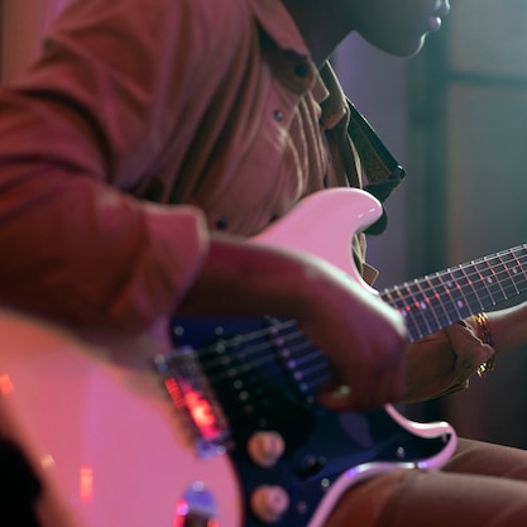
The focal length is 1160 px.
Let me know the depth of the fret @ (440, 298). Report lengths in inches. 43.9
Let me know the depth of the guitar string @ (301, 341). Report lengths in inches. 38.3
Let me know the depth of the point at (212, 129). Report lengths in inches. 39.0
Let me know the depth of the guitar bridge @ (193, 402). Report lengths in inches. 35.5
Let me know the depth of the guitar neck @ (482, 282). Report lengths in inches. 46.9
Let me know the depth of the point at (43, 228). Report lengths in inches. 32.9
